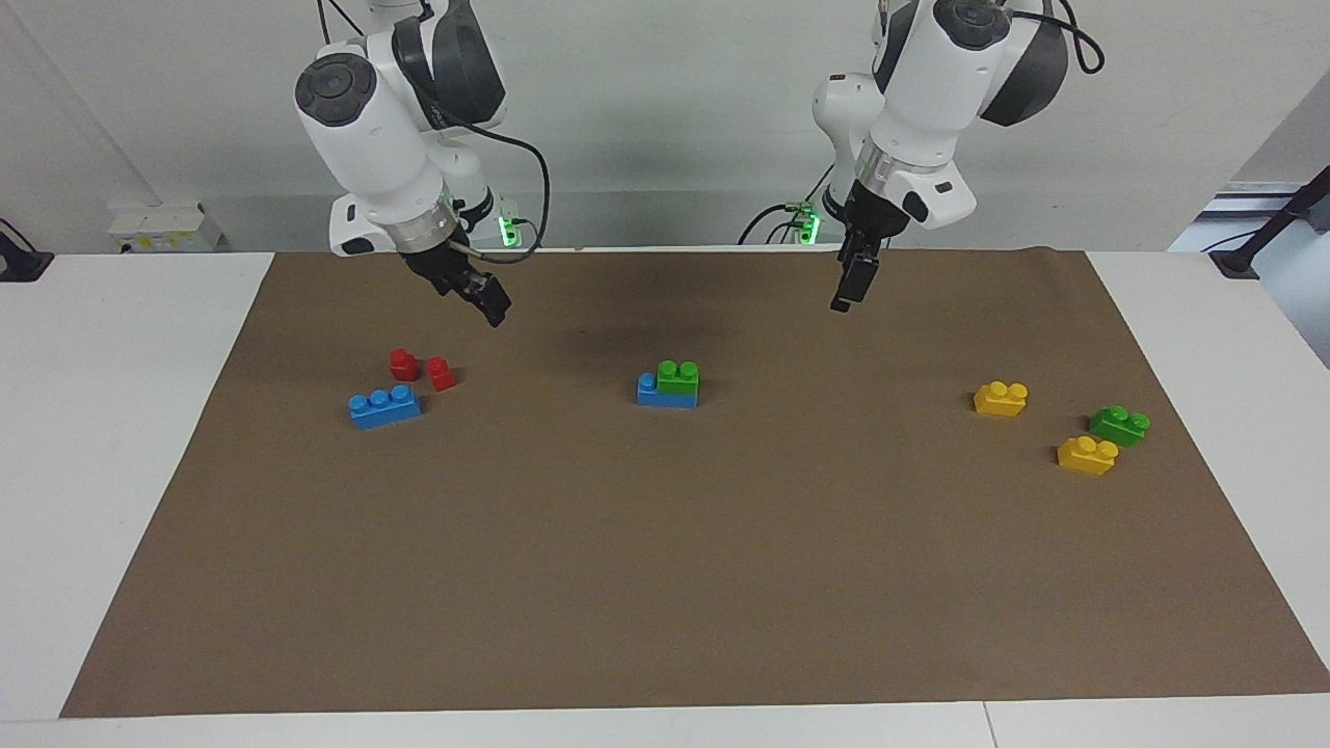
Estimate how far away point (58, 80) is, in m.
1.531
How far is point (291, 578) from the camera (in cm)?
86.5
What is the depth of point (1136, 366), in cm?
110.5
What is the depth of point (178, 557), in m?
0.877
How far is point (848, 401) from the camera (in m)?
1.048
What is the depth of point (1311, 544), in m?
0.931
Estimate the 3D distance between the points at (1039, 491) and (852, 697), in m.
0.437
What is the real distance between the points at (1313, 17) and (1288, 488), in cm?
137.2
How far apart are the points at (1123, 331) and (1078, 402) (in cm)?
21.0
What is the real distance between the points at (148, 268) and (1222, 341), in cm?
197.4
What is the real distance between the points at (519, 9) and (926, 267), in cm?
108.4
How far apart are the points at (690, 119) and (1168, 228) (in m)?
1.664
